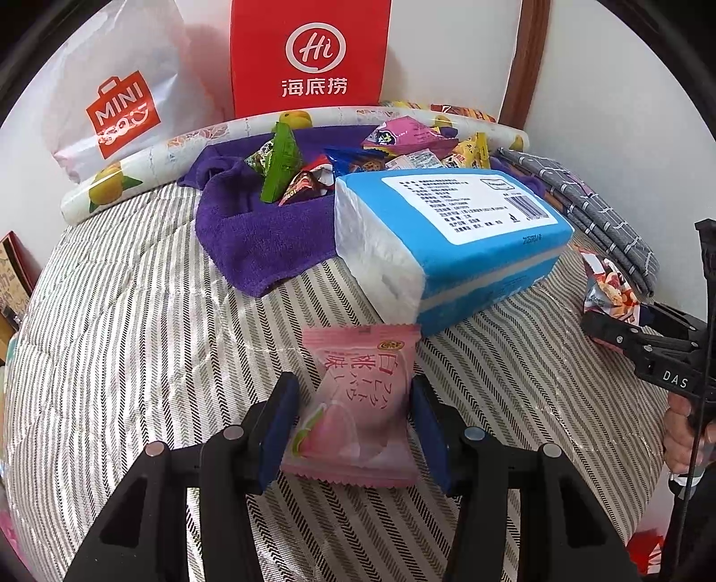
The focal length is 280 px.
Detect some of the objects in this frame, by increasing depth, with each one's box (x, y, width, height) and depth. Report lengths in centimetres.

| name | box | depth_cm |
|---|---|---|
| blue tissue pack | [335, 168, 239, 168] | 10.6 |
| purple towel | [179, 126, 192, 171] | 14.7 |
| blue snack packet | [325, 148, 64, 31] | 19.4 |
| green snack packet | [260, 123, 43, 80] | 20.4 |
| yellow snack packet | [442, 139, 34, 29] | 25.3 |
| yellow snack packet | [472, 133, 19, 36] | 26.0 |

